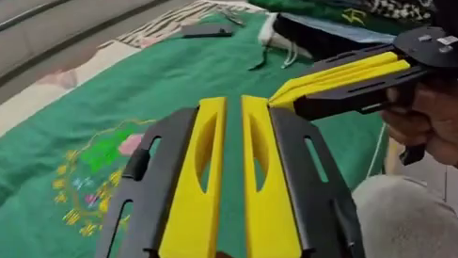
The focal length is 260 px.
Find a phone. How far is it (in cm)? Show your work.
Pixel: (189, 29)
Endpoints: (181, 30), (232, 30)
Apparent size = 232 − 181 = 51 px
Real size ≈ 19.3 cm
Distance = focal length × real size / apparent size = 260 × 19.3 / 51 = 98.4 cm
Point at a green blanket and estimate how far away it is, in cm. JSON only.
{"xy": [25, 215], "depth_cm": 38.1}
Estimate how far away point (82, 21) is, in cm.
126.8
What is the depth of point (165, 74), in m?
0.731
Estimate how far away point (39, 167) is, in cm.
47.2
